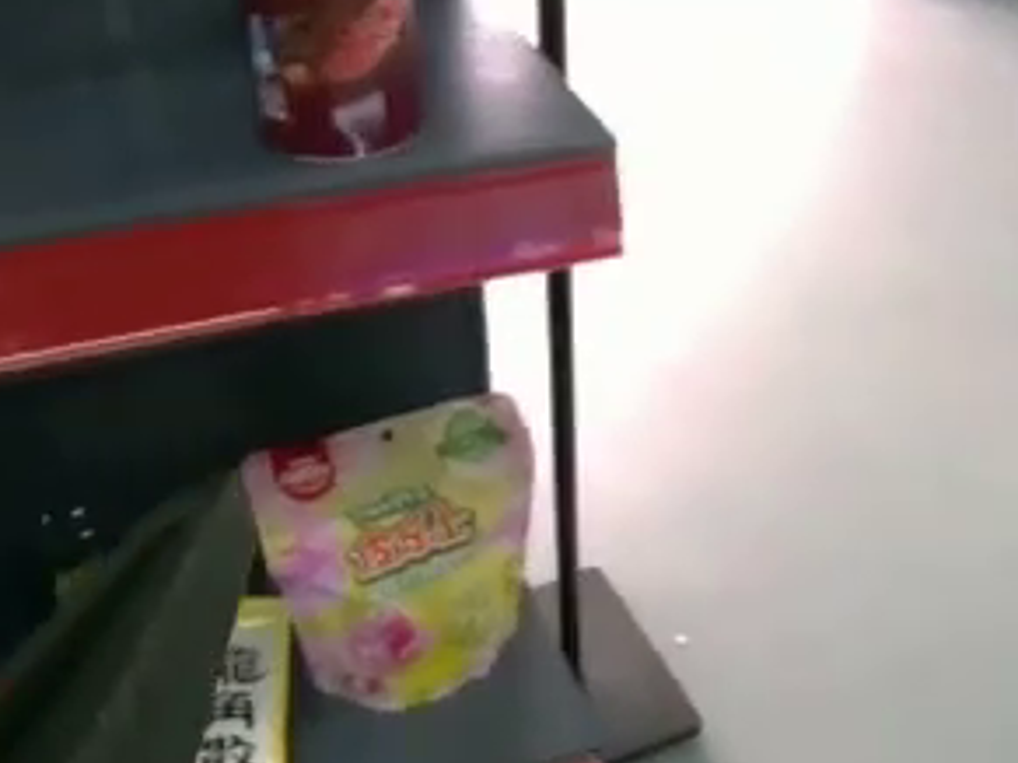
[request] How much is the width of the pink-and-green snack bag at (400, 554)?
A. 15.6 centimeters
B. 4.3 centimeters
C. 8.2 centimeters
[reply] A
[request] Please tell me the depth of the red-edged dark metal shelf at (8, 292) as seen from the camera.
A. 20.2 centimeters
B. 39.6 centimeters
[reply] B
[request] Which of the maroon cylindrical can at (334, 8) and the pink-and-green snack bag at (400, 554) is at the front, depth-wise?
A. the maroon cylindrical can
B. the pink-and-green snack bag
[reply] A
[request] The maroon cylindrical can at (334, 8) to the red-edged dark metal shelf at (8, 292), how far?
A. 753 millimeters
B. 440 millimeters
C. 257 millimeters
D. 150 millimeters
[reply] D
